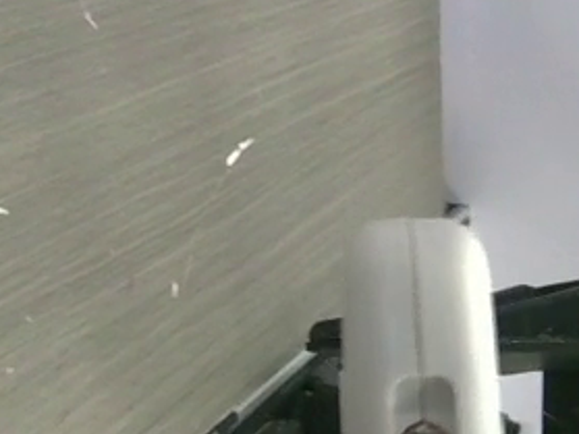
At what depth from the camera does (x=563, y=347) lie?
0.591ft

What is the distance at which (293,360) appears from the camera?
0.606 m

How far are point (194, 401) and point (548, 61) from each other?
0.408 metres

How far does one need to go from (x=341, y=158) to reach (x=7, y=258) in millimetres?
286

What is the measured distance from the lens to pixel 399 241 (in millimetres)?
104

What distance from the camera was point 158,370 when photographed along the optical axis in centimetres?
48.7

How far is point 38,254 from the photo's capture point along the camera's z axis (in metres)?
0.411

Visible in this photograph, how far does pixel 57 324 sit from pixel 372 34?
33.0 centimetres

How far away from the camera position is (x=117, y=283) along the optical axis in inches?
17.87

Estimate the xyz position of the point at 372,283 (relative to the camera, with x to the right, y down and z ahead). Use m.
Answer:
(0.010, 0.008, 0.102)

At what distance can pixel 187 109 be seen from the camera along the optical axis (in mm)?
485

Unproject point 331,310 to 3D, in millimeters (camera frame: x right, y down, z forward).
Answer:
(31, 68, 643)

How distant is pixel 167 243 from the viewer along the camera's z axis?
48.3 centimetres

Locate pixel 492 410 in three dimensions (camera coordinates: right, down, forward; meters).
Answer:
(0.023, 0.021, 0.096)

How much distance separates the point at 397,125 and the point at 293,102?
0.146m

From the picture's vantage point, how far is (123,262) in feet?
1.498
